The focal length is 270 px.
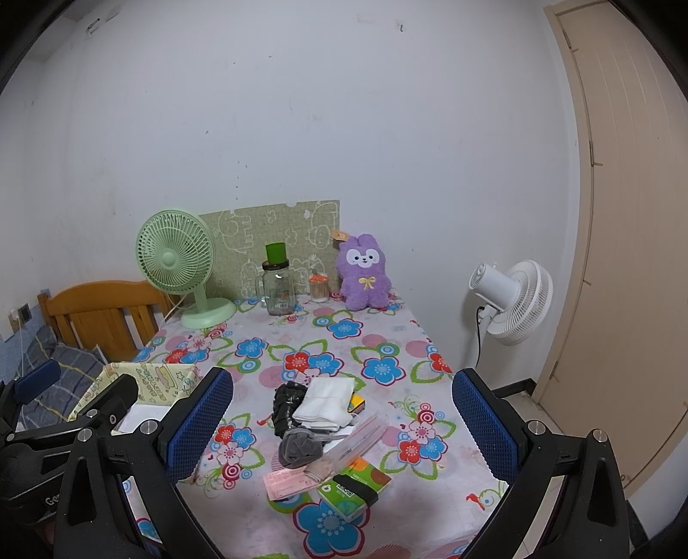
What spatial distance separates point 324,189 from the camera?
0.72 meters

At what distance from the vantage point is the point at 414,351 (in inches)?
20.41

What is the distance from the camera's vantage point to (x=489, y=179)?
73.9cm

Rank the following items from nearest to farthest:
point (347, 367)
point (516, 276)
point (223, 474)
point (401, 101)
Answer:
point (223, 474) < point (347, 367) < point (401, 101) < point (516, 276)

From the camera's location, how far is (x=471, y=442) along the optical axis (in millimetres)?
297

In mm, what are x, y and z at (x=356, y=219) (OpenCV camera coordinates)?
(43, -221, 765)

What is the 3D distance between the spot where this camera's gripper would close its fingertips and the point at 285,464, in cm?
23.8

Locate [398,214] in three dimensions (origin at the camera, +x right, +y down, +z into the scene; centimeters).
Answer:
(17.2, -24.4, 76.9)

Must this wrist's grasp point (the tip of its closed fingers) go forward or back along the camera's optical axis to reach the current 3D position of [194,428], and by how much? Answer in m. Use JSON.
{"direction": "back", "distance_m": 0.057}

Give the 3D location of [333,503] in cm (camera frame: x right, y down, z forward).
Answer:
(-0.9, 22.4, 22.0)

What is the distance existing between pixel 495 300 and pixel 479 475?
60.2cm

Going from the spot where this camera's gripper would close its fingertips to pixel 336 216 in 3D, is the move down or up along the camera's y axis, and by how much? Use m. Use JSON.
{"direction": "up", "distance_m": 0.267}

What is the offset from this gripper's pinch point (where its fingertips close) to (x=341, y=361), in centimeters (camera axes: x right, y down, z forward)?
(-0.2, 9.3, 37.4)

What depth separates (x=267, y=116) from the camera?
2.014 ft

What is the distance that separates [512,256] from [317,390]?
0.89m

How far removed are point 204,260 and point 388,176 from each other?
0.56 metres

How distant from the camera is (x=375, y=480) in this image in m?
0.24

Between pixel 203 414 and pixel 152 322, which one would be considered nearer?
pixel 203 414

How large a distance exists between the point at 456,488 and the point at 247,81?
39.79 inches

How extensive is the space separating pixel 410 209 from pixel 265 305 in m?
0.53

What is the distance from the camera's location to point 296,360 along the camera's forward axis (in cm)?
51.0

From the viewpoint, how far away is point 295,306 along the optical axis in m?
0.75

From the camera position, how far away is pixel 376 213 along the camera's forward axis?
2.498ft

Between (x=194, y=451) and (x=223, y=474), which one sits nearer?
(x=194, y=451)

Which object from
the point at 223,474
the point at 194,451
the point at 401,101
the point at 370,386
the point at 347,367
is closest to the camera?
the point at 194,451

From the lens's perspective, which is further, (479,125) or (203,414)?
(479,125)

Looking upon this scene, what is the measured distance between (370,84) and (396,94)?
83 millimetres
